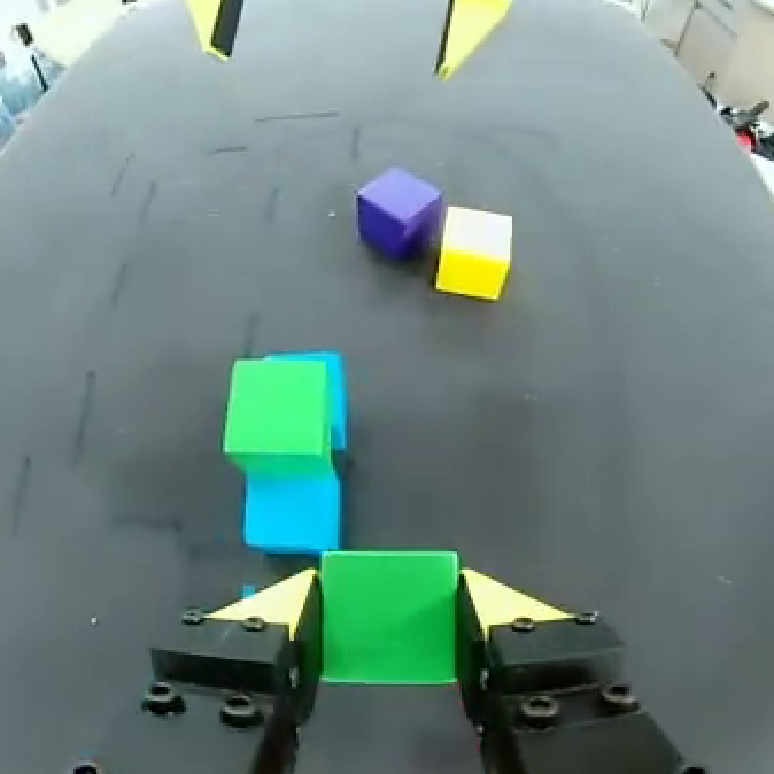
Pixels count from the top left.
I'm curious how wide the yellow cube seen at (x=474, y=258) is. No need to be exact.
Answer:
3 cm
